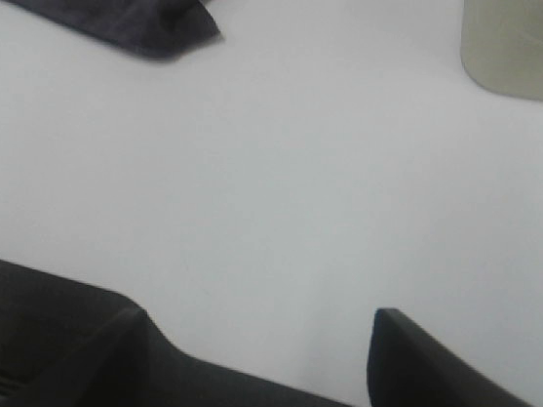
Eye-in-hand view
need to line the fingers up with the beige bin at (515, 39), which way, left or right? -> Right for the beige bin at (515, 39).
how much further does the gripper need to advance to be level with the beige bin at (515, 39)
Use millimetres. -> 204 mm along the approach axis.
